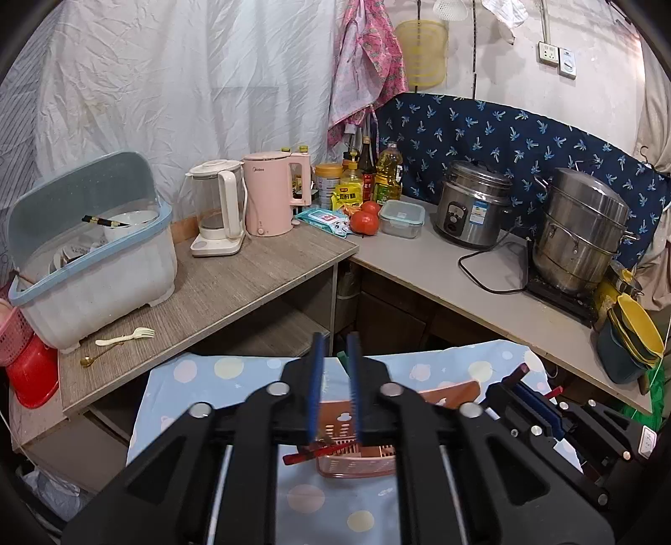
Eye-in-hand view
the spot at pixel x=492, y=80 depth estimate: 71 centimeters
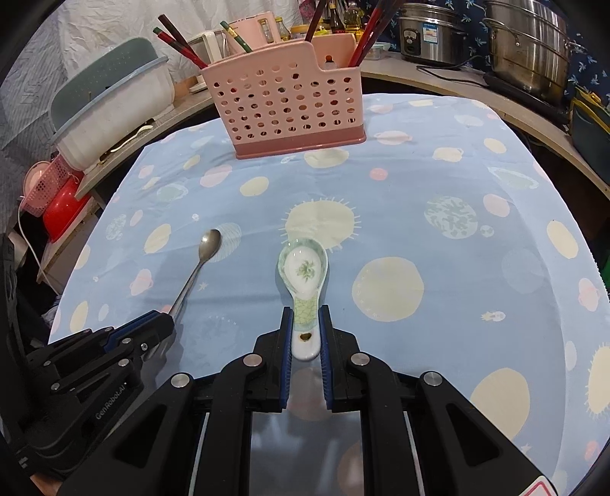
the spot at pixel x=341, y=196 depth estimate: 22 centimeters
